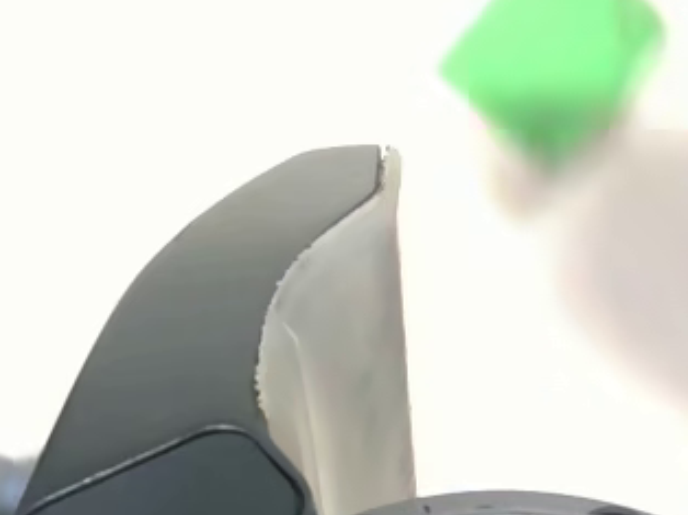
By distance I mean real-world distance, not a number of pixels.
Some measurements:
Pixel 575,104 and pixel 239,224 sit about 14.1 centimetres from each other.
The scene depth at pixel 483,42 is 22.0 centimetres.
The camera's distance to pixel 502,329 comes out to 27.9 centimetres.
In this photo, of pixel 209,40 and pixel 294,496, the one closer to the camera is pixel 294,496.
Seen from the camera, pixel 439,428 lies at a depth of 30.6 centimetres.
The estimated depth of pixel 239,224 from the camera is 9.9 centimetres.
